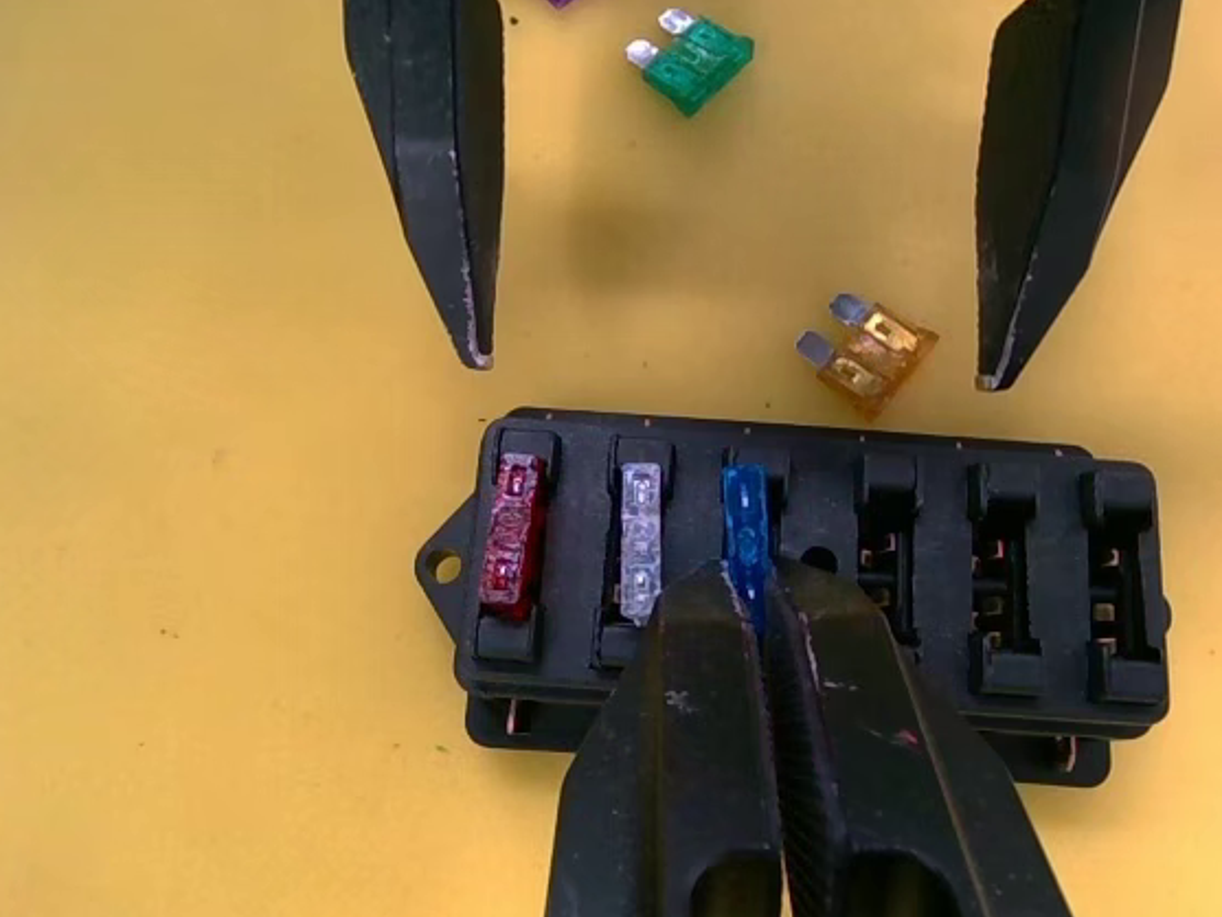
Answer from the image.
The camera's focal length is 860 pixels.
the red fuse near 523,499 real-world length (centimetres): 2.0
